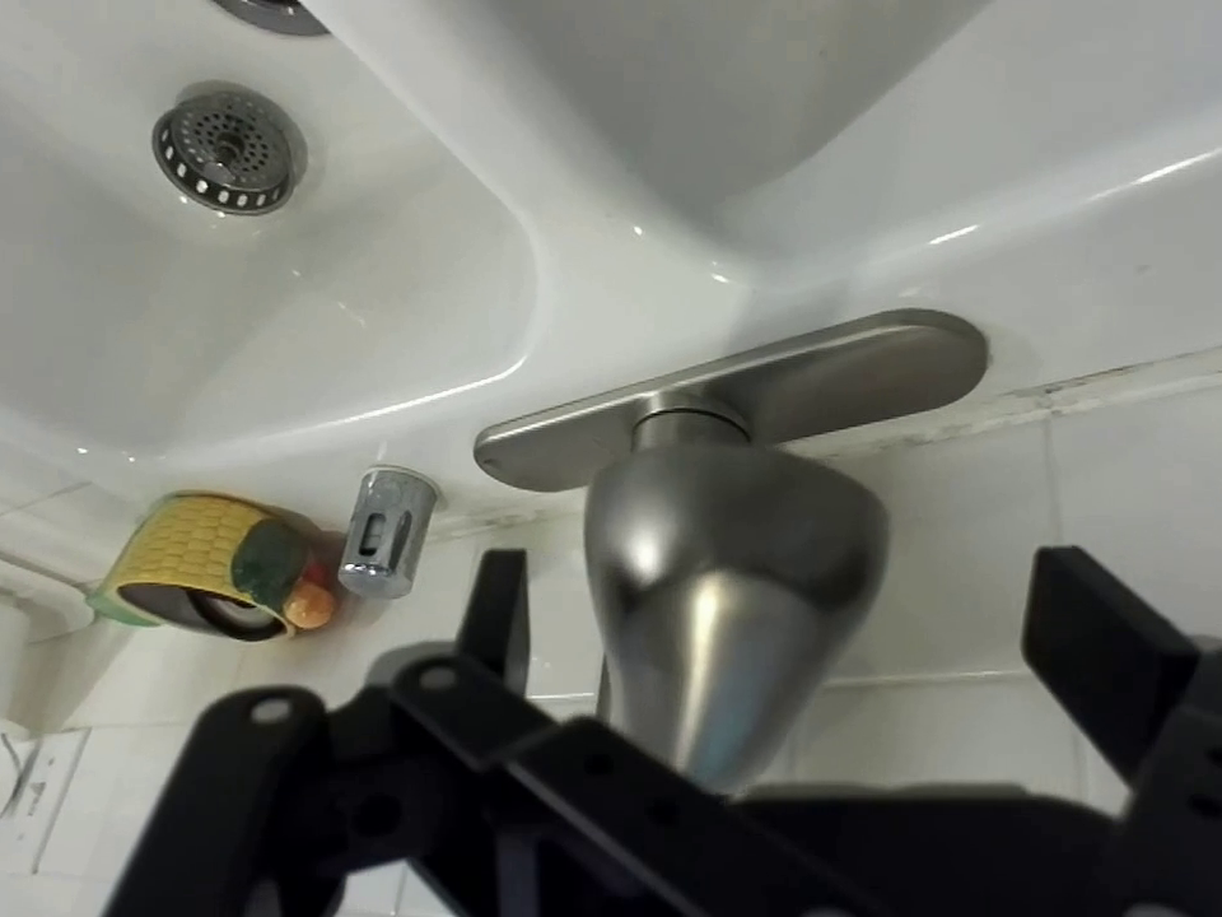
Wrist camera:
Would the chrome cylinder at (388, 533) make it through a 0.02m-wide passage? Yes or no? no
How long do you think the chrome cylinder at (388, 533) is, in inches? 2.9in
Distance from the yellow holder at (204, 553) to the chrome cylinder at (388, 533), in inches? 5.2in
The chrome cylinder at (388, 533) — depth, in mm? 511mm
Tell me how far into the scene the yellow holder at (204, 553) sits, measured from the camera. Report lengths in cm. 56.0cm
